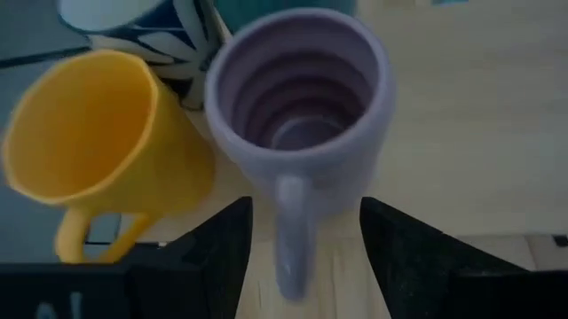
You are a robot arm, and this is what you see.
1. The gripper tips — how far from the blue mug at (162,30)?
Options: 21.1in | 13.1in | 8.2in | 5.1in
5.1in
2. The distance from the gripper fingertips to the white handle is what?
0.6in
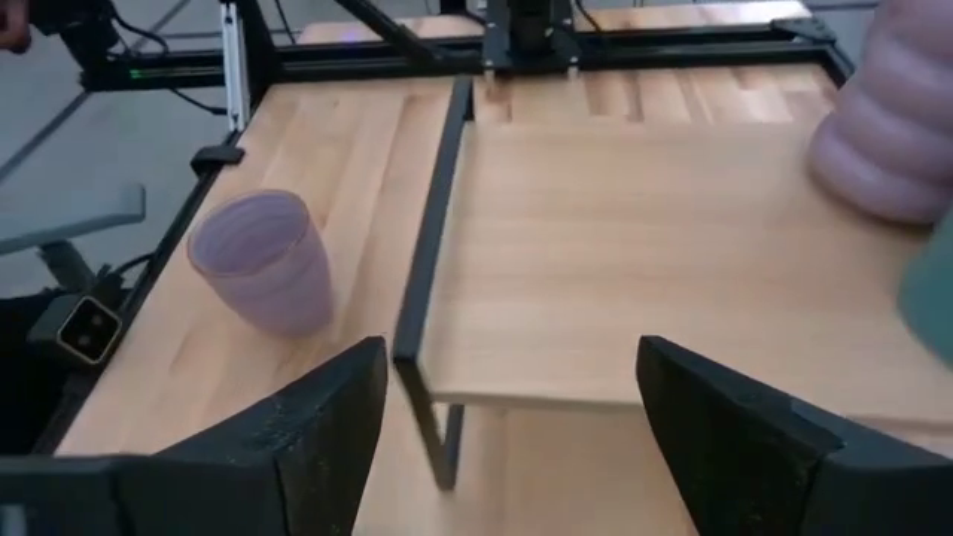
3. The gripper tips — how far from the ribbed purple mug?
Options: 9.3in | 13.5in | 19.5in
13.5in
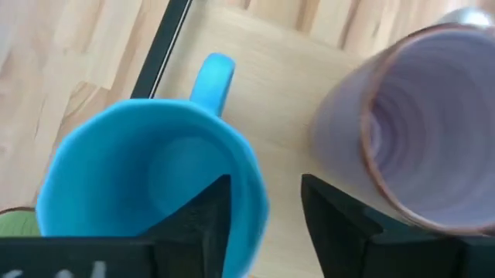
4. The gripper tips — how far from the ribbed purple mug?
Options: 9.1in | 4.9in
4.9in
